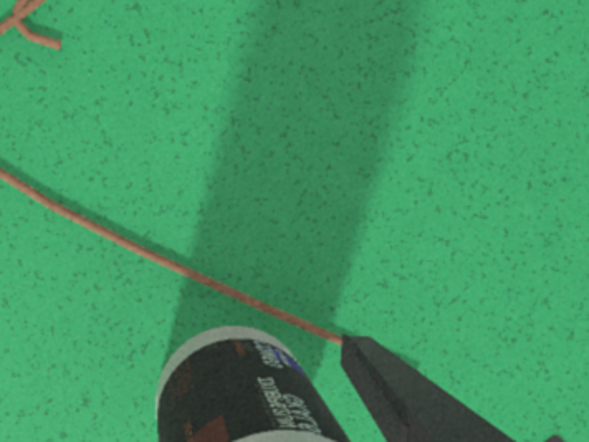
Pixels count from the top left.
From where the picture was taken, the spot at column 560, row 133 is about 284 millimeters away.
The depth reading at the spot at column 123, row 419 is 262 millimeters.
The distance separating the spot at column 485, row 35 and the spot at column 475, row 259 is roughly 83 millimeters.
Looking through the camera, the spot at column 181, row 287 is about 260 millimeters away.
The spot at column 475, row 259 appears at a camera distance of 284 millimeters.
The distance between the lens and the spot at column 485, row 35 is 272 millimeters.
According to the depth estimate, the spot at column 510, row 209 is 284 millimeters from the camera.
